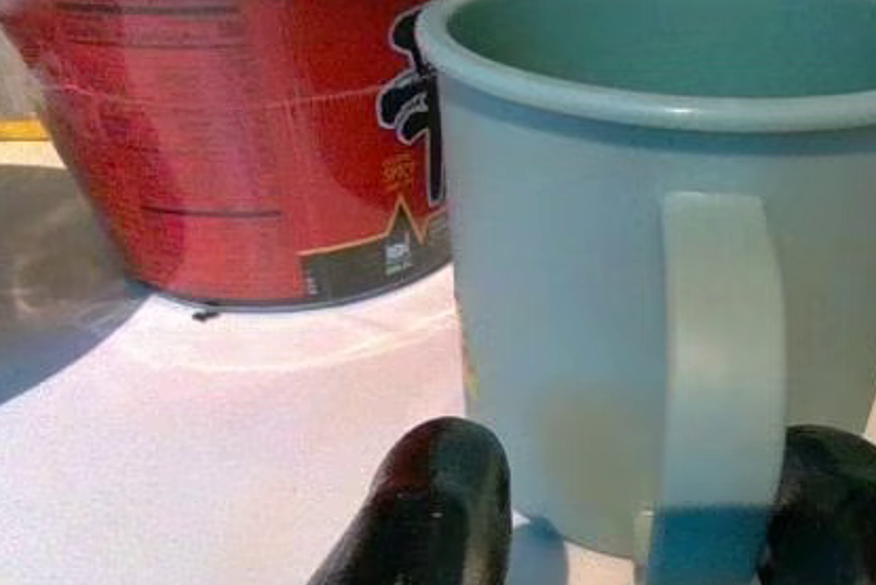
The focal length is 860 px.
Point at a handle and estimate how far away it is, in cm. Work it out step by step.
Pixel: (716, 379)
Edges: (666, 393), (786, 404)
Apparent size = sqrt((786 - 666)^2 + (404 - 393)^2) = 121 px
True size: about 1.1 cm
Distance = focal length * true size / apparent size = 860 * 1.1 / 121 = 7.8 cm
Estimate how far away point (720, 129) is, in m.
0.096
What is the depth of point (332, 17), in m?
0.168
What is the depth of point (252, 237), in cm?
19.1
